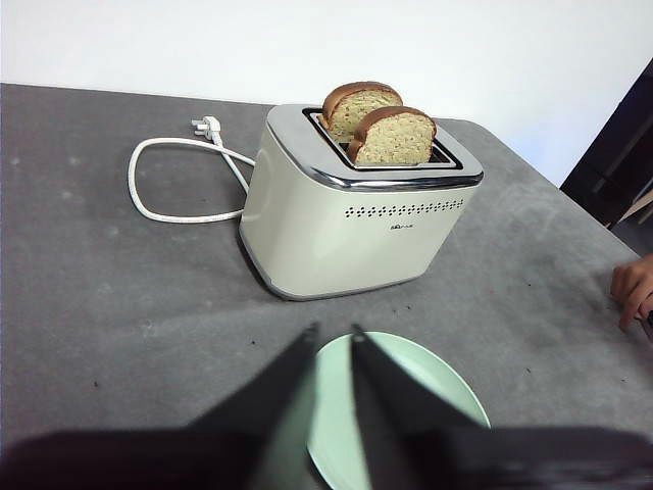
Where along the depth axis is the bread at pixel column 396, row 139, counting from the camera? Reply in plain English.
Estimated at 18.9 in.
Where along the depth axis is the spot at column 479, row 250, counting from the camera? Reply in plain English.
Estimated at 29.9 in.
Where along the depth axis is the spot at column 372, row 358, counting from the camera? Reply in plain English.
Estimated at 4.2 in.
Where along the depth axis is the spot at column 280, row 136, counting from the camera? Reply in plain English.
Estimated at 18.1 in.
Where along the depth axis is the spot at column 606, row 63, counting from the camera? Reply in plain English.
Estimated at 54.4 in.
